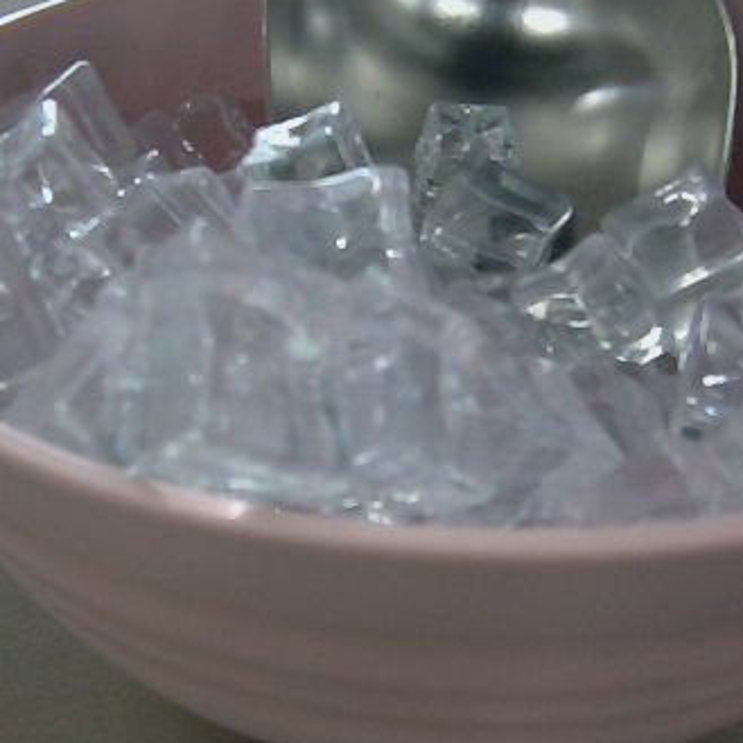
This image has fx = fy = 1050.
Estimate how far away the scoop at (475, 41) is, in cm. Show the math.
Physical size ~ 9.5 cm
Endpoints: (265, 41), (735, 41)
Size in the image = 735 - 265 = 470 px
Depth = focal length * physical size / size in the image = 1050 * 9.5 / 470 = 21.2 cm
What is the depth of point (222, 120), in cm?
22.0
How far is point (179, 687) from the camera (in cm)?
14.4
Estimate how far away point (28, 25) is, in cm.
19.7
